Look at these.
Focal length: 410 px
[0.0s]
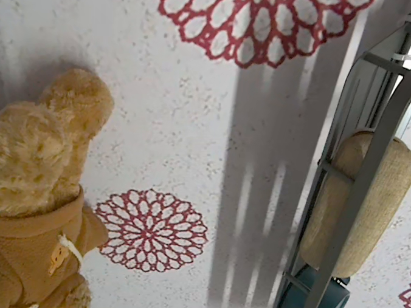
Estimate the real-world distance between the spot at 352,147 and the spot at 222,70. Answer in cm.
They're about 14.9 cm apart.
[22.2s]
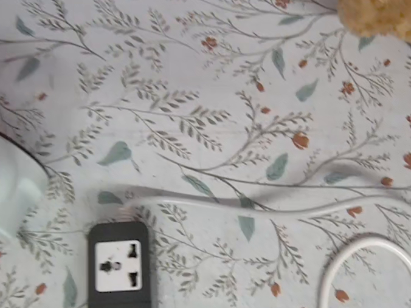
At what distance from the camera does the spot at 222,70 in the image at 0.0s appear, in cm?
Roughly 41.9 cm.
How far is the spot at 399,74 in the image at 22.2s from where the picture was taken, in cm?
It's 41.4 cm away.
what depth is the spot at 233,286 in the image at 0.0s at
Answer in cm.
65.2 cm or so.
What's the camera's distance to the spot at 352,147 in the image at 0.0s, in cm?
Estimated at 34.0 cm.
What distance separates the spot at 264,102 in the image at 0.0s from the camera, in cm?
I'd say 44.2 cm.
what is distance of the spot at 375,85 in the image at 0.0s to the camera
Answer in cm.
31.7 cm.
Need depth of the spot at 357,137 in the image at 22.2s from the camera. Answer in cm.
It's 38.9 cm away.
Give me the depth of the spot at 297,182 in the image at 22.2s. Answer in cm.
It's 37.0 cm away.
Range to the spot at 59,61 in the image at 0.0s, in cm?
Approximately 40.7 cm.
